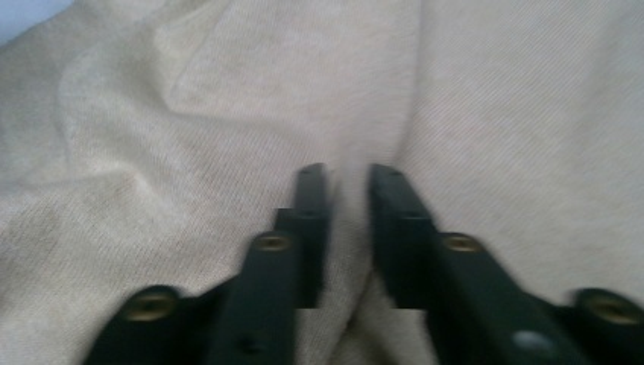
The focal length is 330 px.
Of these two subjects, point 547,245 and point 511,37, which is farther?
point 511,37

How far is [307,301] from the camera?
0.08m

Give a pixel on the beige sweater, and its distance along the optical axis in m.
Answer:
[189,137], 0.115 m

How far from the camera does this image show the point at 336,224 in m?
0.10

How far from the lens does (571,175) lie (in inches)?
4.68

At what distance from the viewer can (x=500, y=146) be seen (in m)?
0.13

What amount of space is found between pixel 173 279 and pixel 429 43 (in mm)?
151

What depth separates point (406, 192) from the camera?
0.09 m

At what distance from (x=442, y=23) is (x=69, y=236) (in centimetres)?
18.4

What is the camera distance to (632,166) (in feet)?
0.39

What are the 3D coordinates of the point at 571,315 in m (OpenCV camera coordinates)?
(0.045, 0.024, 0.059)

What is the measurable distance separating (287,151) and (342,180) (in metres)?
0.02

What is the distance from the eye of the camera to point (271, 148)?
4.55 inches

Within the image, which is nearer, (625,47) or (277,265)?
(277,265)

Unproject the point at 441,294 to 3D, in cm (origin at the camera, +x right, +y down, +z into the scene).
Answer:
(2.4, 2.2, 6.6)

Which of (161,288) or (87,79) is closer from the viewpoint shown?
(161,288)

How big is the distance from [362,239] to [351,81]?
7.9 cm

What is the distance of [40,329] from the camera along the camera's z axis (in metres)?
0.09
